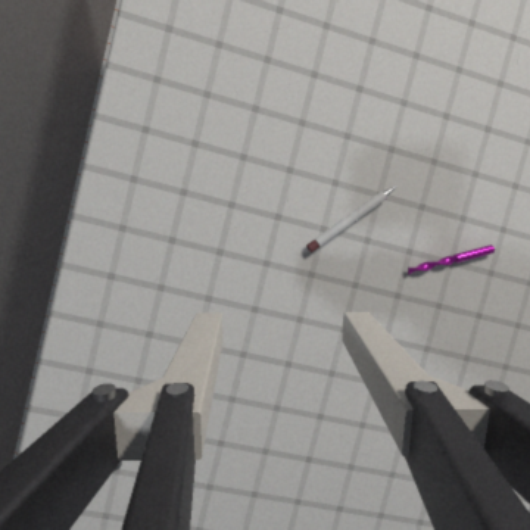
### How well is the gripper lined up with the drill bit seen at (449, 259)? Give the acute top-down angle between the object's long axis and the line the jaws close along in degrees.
14 degrees.

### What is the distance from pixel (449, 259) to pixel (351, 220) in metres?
0.10m.

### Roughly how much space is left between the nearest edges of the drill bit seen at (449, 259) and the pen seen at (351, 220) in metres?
0.06m.

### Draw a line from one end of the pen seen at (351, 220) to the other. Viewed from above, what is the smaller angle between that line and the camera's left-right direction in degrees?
35 degrees.

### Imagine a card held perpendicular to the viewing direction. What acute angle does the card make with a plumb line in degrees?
82 degrees.

